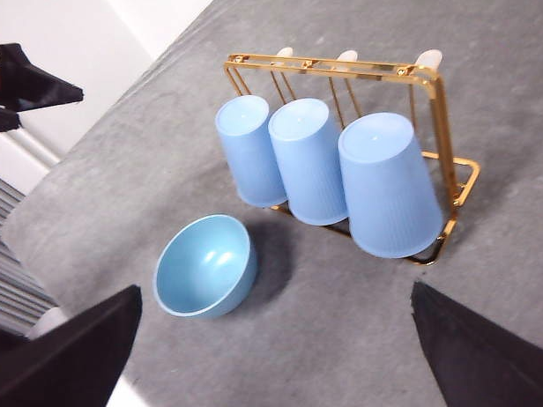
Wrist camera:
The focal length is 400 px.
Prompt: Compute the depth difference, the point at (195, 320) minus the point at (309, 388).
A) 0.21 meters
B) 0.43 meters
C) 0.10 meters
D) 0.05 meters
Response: C) 0.10 meters

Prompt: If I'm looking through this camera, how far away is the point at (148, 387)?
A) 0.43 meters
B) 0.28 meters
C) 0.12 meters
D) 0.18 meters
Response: A) 0.43 meters

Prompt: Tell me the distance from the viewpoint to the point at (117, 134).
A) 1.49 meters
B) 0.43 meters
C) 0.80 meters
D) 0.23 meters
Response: C) 0.80 meters

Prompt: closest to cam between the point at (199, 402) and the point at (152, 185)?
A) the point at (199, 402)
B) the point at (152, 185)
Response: A) the point at (199, 402)

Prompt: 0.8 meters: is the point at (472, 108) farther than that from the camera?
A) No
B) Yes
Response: A) No

